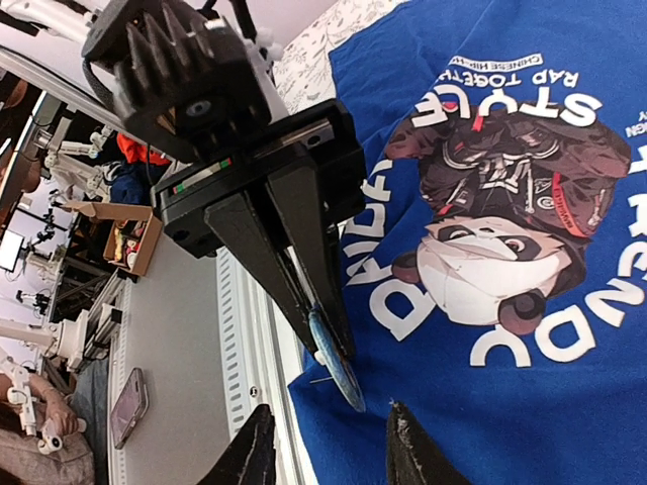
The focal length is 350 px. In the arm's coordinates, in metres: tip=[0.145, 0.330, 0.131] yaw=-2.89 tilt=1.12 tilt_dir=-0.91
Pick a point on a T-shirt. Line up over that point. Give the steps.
T-shirt: pixel (495, 250)
Spot straight below the gripper: (428, 412)
Gap right in the picture ≈ 0.042 m
Gap up in the picture ≈ 0.078 m
Picture right, in the arm's axes = (cos(yaw), sin(yaw)) = (cos(-2.89), sin(-2.89)) = (-0.969, -0.249)
Picture up, in the arm's axes = (-sin(yaw), cos(yaw)) = (0.249, -0.969)
Move = gap right × picture right + gap up × picture up = 0.042 × (-0.969, -0.249) + 0.078 × (0.249, -0.969) = (-0.021, -0.086) m
Target = tip + move = (0.145, 0.330) + (-0.021, -0.086) = (0.124, 0.244) m
Distance to move = √((-0.021)² + (-0.086)²) = 0.089 m
Already lined up (within 0.02 m)? 0.089 ≥ 0.02, so no
